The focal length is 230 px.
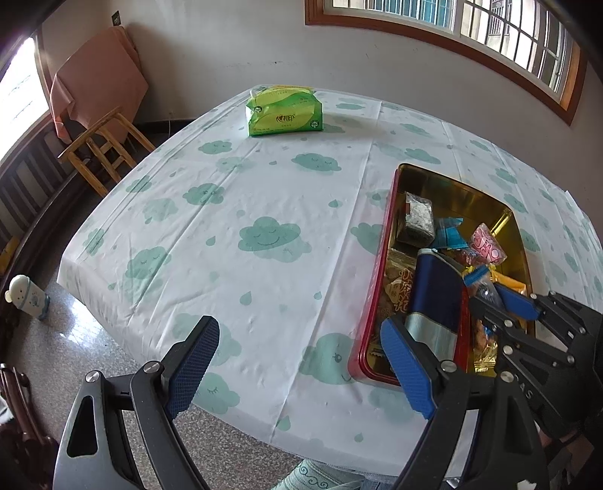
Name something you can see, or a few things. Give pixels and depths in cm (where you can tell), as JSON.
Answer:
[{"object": "green tissue pack", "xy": [284, 110], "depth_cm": 34.3}, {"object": "cloud-print tablecloth", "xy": [226, 225], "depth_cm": 25.8}, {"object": "small bottle", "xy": [28, 297]}, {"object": "wooden stool", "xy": [102, 147]}]

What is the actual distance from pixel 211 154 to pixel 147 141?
83.2cm

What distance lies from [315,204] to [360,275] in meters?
0.105

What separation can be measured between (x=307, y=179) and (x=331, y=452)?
306 mm

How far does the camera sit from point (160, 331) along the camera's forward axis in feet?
0.622

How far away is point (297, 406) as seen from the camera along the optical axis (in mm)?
157

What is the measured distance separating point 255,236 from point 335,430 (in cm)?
20.5

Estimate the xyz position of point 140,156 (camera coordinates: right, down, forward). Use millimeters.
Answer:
(-1366, -851, 1514)

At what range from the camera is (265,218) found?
26.3 centimetres

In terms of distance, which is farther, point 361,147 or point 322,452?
point 361,147

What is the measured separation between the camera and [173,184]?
1.018ft

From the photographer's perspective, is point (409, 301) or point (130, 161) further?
point (130, 161)

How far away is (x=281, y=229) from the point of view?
9.95 inches

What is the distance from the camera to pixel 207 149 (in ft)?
1.182

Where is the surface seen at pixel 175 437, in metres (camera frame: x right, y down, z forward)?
(-0.034, 0.050, 0.042)

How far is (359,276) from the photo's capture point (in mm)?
220

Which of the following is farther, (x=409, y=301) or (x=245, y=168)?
(x=245, y=168)

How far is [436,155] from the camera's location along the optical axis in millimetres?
347
